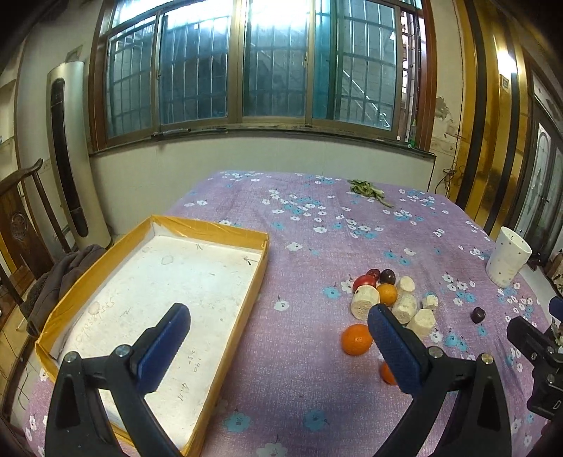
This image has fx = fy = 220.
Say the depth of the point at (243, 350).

207 millimetres

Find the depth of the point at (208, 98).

1256 millimetres

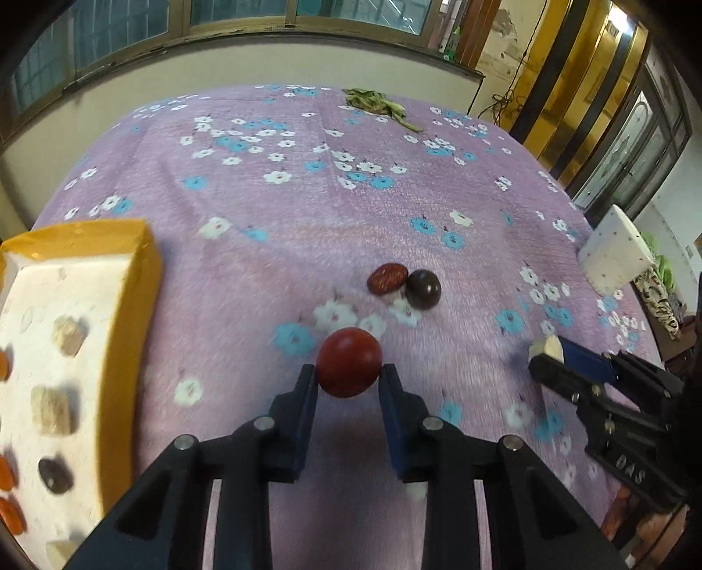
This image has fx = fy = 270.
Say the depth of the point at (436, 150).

327 millimetres

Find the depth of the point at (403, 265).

182 millimetres

